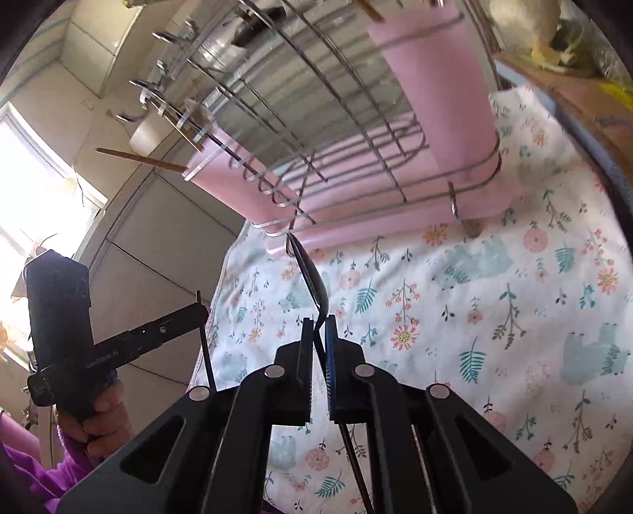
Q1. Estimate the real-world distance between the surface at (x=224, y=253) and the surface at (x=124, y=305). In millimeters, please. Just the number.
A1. 533

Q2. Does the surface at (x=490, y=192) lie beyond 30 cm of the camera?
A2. No

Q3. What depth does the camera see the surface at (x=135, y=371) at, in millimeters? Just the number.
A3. 601

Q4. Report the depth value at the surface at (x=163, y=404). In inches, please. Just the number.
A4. 25.4

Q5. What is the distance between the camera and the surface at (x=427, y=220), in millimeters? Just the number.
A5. 177

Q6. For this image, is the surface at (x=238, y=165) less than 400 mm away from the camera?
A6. Yes

